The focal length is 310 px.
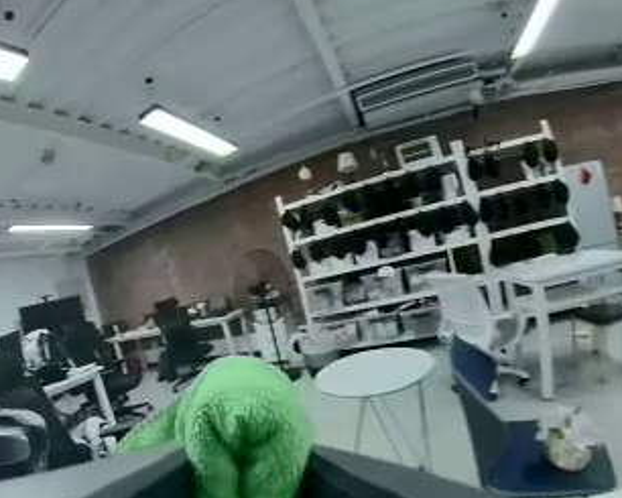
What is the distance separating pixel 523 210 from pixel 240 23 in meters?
3.004

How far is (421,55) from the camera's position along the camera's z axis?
2.979 meters

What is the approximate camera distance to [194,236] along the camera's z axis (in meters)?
4.678

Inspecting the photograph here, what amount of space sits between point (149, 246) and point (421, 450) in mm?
4983

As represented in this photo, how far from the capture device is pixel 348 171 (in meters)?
3.499

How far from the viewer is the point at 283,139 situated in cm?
407.3

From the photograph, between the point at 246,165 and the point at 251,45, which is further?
the point at 246,165

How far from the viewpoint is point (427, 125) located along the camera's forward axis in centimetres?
371.6

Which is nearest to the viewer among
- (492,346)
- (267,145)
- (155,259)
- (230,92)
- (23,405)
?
(23,405)

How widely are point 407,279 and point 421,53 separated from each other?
232.3 centimetres

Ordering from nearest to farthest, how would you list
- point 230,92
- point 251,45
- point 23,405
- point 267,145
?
point 23,405 < point 251,45 < point 230,92 < point 267,145

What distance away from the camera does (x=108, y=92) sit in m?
2.054

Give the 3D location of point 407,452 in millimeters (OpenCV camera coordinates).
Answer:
(633, 1196, 1630)

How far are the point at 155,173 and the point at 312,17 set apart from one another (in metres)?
2.923

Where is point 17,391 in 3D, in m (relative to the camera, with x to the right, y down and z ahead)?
(-1.283, 0.604, 0.882)

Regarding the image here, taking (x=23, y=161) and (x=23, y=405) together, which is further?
(x=23, y=161)

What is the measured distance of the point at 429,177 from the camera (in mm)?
3195

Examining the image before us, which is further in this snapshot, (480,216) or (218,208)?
(218,208)

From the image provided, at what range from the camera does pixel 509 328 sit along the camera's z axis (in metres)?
1.916

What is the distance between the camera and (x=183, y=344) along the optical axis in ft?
12.277

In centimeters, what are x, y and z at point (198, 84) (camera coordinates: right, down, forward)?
(-92.1, -146.7, 245.4)

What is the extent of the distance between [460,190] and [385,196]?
30.71 inches

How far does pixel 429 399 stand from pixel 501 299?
1.566m
